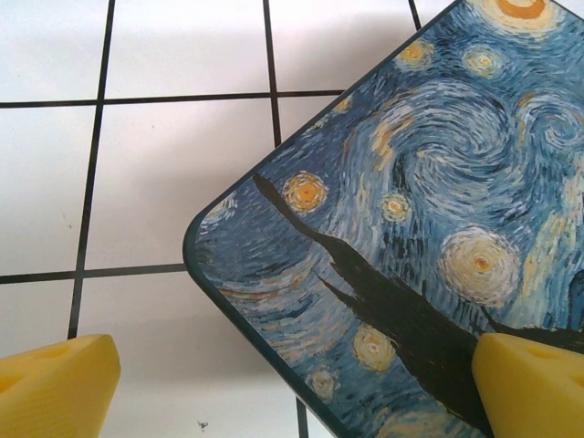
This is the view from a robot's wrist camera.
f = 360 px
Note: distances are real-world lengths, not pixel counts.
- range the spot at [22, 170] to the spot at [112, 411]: 0.131 m
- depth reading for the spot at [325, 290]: 0.097 m
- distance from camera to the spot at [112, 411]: 0.151 m
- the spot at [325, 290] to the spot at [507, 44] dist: 0.114 m
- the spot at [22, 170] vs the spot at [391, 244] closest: the spot at [391, 244]
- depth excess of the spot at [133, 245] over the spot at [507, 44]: 0.046 m
